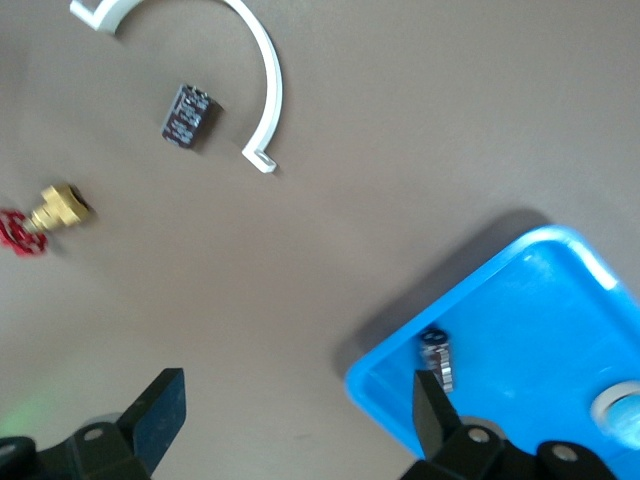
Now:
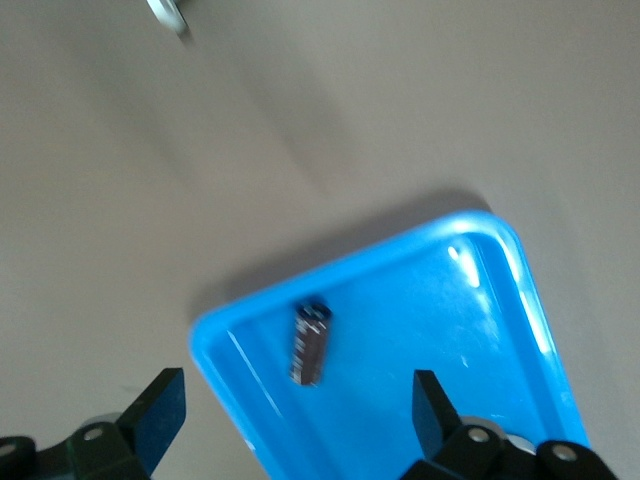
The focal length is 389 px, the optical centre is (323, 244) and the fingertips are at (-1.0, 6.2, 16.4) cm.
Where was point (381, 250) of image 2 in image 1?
[478, 278]
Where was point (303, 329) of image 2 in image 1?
[431, 352]
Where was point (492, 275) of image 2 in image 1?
[566, 266]
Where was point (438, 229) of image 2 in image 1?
[515, 246]
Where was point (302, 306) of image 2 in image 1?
[423, 335]
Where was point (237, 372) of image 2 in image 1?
[386, 401]
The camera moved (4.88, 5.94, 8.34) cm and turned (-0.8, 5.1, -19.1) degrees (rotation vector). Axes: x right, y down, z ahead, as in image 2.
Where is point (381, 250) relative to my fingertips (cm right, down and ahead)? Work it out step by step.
In image 1: (478, 278)
Lens distortion: small
With the camera's turn undone = (478, 278) rotated by (0.8, -5.1, 19.1) degrees = (422, 313)
Disparity in y = 313 - 250 = 63 px
Pixels from centre = 313 - 244 = 69 px
Depth = (focal length * move down - pixels from centre * move ahead) / disparity = (389 * 5.94 - 69 * 8.34) / 63 = (2310.66 - 575.46) / 63 = 1735.2 / 63 = 27.5 cm
Right of the camera = (x - centre x) * depth / focal length = (381 - 323) * 27.5 / 389 = 4.1 cm
Down from the camera = (y - centre y) * depth / focal length = (250 - 244) * 27.5 / 389 = 0.4 cm
From the fingertips = (right, down, depth) - fingertips = (4.1, 0.4, 27.5) - (-1.0, 6.2, 16.4) = (5.1, -5.8, 11.1) cm
Between the fingers? no
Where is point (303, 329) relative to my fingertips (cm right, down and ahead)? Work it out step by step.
In image 1: (431, 352)
Lens distortion: small
With the camera's turn undone = (431, 352) rotated by (0.8, -5.1, 19.1) degrees = (356, 368)
Disparity in x = 356 - 303 = 53 px
Pixels from centre = 356 - 323 = 33 px
Depth = (focal length * move right - pixels from centre * move ahead) / disparity = (389 * 4.88 - 33 * 8.34) / 53 = (1898.32 - 275.22) / 53 = 1623.1 / 53 = 30.6 cm
Right of the camera = (x - centre x) * depth / focal length = (303 - 323) * 30.6 / 389 = -1.6 cm
Down from the camera = (y - centre y) * depth / focal length = (329 - 244) * 30.6 / 389 = 6.7 cm
From the fingertips = (right, down, depth) - fingertips = (-1.6, 6.7, 30.6) - (-1.0, 6.2, 16.4) = (-0.6, 0.5, 14.2) cm
Between the fingers? no
